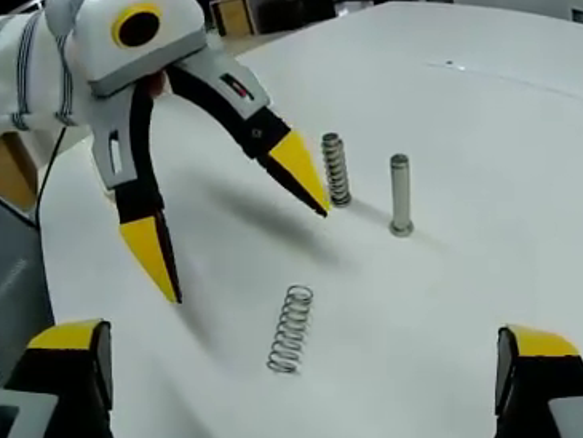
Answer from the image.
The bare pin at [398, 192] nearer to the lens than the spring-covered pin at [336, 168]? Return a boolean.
True
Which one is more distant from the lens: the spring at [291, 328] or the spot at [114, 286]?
The spot at [114, 286] is farther.
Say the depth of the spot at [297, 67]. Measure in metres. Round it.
Around 0.56 metres.
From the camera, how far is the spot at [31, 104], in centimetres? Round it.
That's 21 centimetres.
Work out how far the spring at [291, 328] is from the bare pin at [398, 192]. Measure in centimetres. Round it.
Approximately 11 centimetres.
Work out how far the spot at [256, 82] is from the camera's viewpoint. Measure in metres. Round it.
Its depth is about 0.19 metres.
